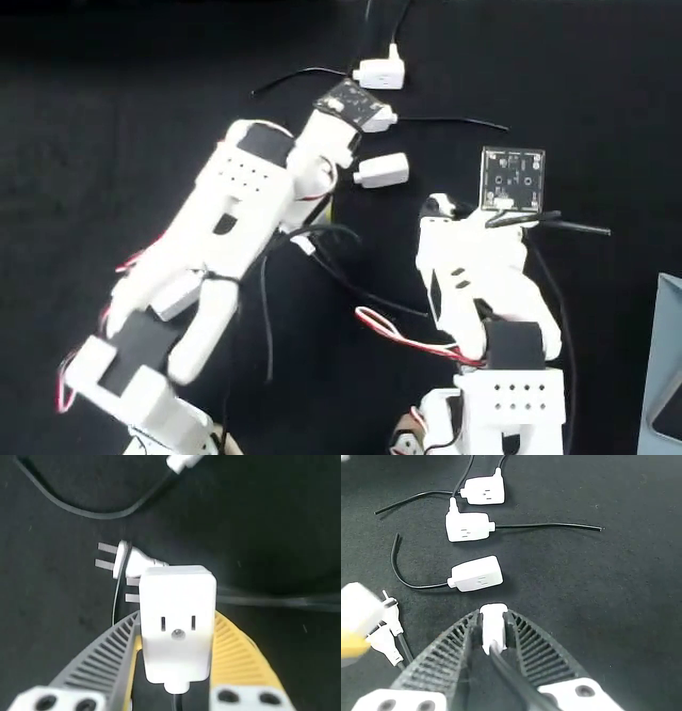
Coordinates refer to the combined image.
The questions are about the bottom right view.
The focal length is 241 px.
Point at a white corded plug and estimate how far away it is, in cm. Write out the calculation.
Position in the image: (492, 631)
Edges: (482, 629), (505, 628)
Apparent span = sqrt((505 - 482)^2 + (629 - 628)^2) = 23 px
Physical span: about 1.2 cm
Depth = focal length * physical span / apparent span = 241 * 1.2 / 23 = 12.6 cm
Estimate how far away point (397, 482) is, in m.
0.34
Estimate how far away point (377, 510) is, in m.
0.31
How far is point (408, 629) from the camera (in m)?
0.24
